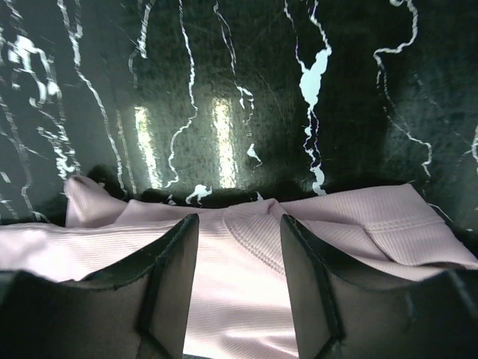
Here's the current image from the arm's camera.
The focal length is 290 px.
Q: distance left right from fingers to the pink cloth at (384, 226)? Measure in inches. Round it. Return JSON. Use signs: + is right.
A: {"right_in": 3}
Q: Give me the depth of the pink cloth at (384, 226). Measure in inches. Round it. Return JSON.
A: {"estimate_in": 6}
